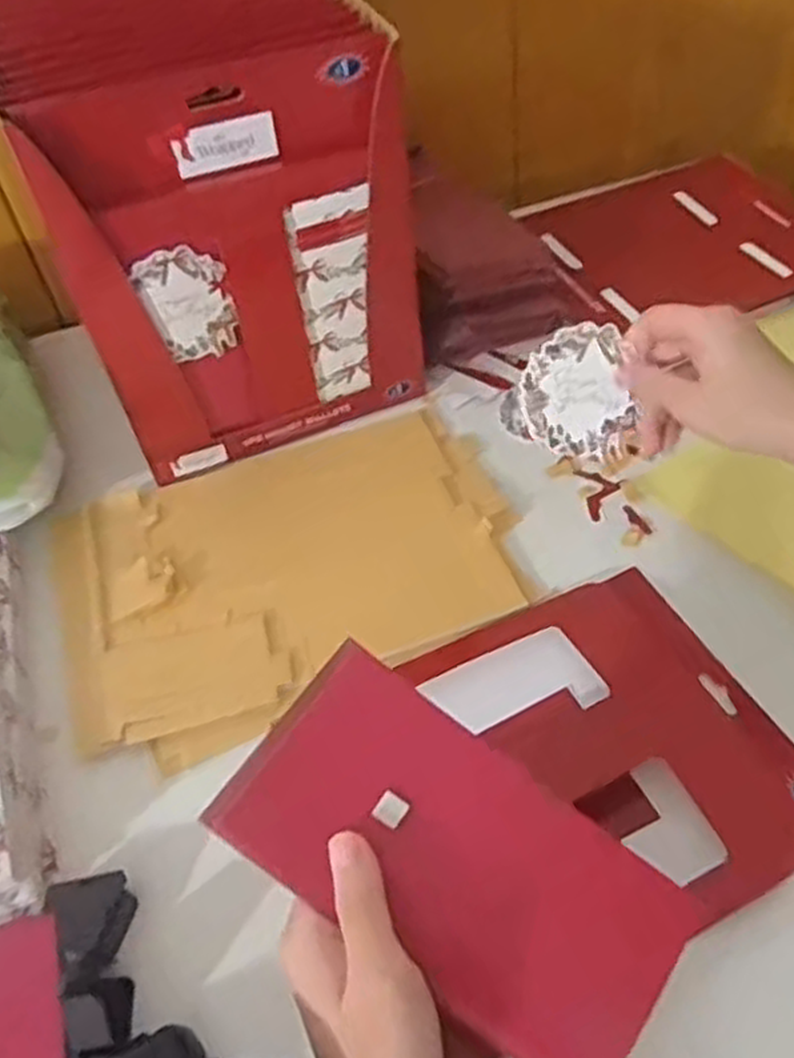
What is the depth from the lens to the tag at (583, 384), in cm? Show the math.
Opposite edges: (584, 322), (584, 463)
Actual span parallel to the image plane ≈ 7.6 cm
Span in the image = 463 − 322 = 141 px
Focal length ≈ 880 px
Distance = focal length × actual span ÷ span in the image = 880 × 7.6 ÷ 141 = 47.4 cm
